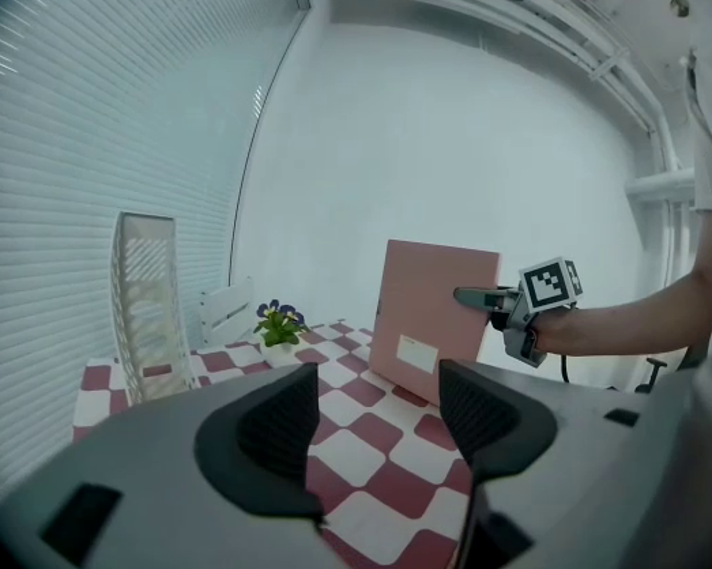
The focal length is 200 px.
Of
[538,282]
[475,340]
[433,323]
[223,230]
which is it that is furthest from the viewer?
[223,230]

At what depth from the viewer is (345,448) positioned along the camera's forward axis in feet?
0.913

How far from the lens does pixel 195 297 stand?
2.050 feet

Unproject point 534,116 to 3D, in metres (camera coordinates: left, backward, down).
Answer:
(-1.050, -0.721, -0.996)

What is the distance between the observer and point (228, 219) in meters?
0.715

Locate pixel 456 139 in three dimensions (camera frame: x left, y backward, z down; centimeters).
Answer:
(-52.5, -85.7, -77.0)

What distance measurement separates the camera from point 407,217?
971 millimetres

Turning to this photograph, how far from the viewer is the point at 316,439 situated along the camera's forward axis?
29.0 cm

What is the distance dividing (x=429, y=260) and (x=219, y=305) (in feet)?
2.278

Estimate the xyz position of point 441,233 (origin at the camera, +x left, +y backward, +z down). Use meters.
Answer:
(-0.431, -0.958, -0.255)

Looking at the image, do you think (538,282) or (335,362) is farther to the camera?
(335,362)

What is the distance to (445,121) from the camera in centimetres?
85.1

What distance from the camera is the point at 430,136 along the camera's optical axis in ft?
2.902

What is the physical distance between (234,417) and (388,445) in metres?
0.341

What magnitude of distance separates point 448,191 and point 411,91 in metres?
0.642

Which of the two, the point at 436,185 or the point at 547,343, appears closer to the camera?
the point at 547,343

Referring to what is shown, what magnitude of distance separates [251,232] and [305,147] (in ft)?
1.690

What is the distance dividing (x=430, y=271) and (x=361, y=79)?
125.4cm

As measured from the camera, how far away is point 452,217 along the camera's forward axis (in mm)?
934

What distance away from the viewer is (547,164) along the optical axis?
761 mm

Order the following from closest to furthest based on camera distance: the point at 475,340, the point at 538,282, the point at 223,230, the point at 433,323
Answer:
the point at 538,282
the point at 475,340
the point at 433,323
the point at 223,230

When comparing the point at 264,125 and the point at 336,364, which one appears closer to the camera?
the point at 336,364
